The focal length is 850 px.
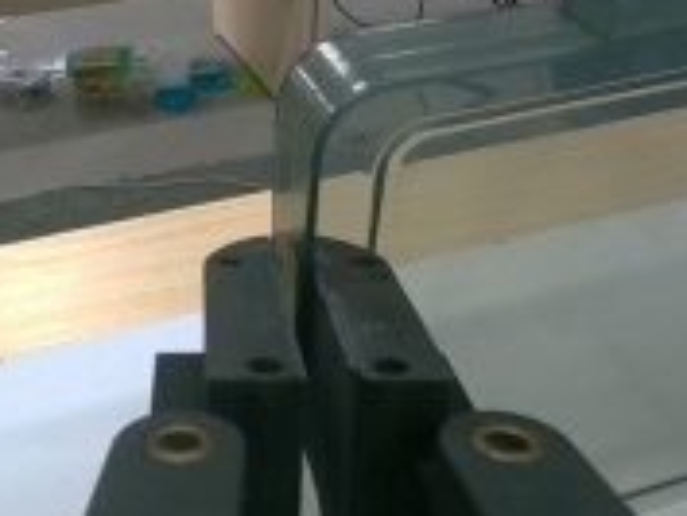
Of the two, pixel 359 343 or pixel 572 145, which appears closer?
pixel 359 343

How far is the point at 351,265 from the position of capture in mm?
98

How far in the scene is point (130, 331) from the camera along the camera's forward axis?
29.9 cm

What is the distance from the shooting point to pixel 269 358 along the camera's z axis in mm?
81

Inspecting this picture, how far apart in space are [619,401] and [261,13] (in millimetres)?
1765

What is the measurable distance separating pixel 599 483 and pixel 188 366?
1.67 inches

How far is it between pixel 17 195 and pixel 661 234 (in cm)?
154.6

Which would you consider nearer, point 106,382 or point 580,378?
point 580,378

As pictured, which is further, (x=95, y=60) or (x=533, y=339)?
(x=95, y=60)

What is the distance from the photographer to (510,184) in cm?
11.9

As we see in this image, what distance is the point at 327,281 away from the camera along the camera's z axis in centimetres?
9.4

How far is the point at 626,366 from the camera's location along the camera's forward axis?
18.5 centimetres

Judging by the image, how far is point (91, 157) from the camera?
166.8 cm

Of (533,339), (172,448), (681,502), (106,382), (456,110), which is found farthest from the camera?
(106,382)

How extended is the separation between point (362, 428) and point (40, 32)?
90.82 inches

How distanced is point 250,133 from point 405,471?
174.1 cm

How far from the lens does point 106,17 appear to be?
2247 millimetres

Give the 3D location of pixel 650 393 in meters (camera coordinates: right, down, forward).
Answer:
(0.066, 0.030, 0.196)

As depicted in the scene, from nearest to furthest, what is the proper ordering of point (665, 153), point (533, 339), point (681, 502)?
point (665, 153) → point (533, 339) → point (681, 502)

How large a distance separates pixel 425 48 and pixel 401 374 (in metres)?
0.04

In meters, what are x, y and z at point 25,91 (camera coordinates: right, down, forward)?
(-0.726, -0.382, 1.840)

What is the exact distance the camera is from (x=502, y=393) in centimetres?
17.4

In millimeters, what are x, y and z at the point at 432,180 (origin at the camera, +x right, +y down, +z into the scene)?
(11, -10, 109)
